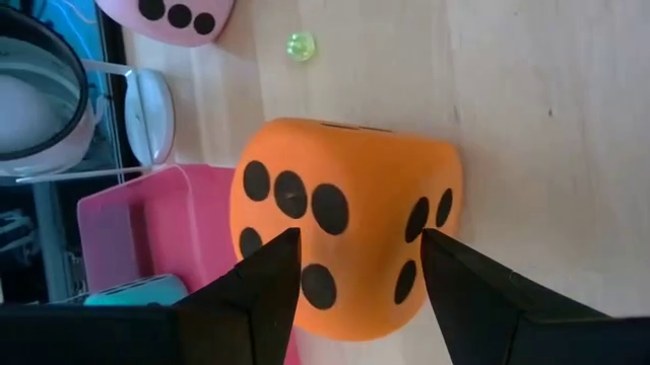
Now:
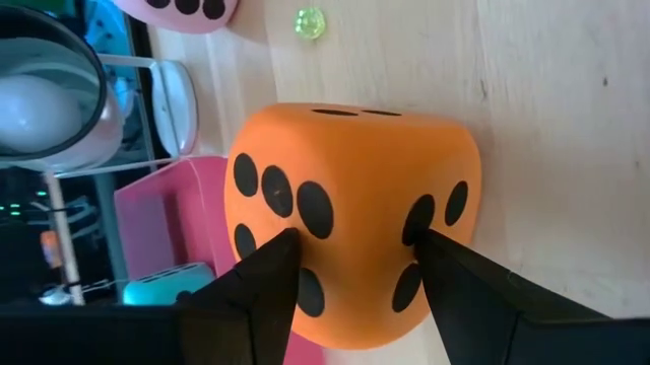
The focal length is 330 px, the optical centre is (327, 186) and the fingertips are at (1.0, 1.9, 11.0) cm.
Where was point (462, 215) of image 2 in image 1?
[448, 218]
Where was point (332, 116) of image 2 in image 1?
[340, 129]
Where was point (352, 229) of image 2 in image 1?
[363, 226]
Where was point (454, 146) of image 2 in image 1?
[444, 158]
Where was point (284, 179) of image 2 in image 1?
[299, 183]
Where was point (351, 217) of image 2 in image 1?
[362, 216]
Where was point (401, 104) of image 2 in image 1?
[386, 124]
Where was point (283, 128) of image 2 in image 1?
[298, 137]
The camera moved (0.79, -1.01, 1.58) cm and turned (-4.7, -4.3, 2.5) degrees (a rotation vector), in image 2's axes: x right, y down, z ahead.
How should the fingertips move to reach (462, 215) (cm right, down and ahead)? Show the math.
In image 1: (448, 218)
Lens distortion: small
With the camera's turn undone = (448, 218) rotated by (4.7, 4.3, -2.5) degrees = (477, 185)
Shift in y = 185 - 215 = -30 px
Pixels from centre = 185 - 186 = -1 px
Depth = (focal length · move down - pixels from centre · move ahead) / shift = (330 · (-1.01) - (-1) · 1.58) / (-30) = (-333.3 - (-1.58)) / (-30) = -331.72 / (-30) = 11.1 cm
Right of the camera = (x - centre x) · depth / focal length = (462 - 327) · 11.1 / 330 = 4.5 cm
Down from the camera = (y - centre y) · depth / focal length = (215 - 186) · 11.1 / 330 = 1.0 cm
From the fingertips = (right, down, depth) - fingertips = (4.5, 1.0, 11.1) - (1.0, 1.9, 11.0) = (3.5, -0.9, 0.1) cm
Is that point where the fingertips would close? maybe
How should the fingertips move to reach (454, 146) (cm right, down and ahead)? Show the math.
In image 1: (444, 158)
Lens distortion: small
With the camera's turn undone = (444, 158) rotated by (4.7, 4.3, -2.5) degrees = (472, 123)
Shift in y = 123 - 146 = -23 px
Pixels from centre = 123 - 186 = -63 px
Depth = (focal length · move down - pixels from centre · move ahead) / shift = (330 · (-1.01) - (-63) · 1.58) / (-23) = (-333.3 - (-99.54)) / (-23) = -233.76 / (-23) = 10.2 cm
Right of the camera = (x - centre x) · depth / focal length = (454 - 327) · 10.2 / 330 = 3.9 cm
Down from the camera = (y - centre y) · depth / focal length = (146 - 186) · 10.2 / 330 = -1.2 cm
From the fingertips = (right, down, depth) - fingertips = (3.9, -1.2, 10.2) - (1.0, 1.9, 11.0) = (2.9, -3.1, -0.8) cm
Is that point where the fingertips would close? no
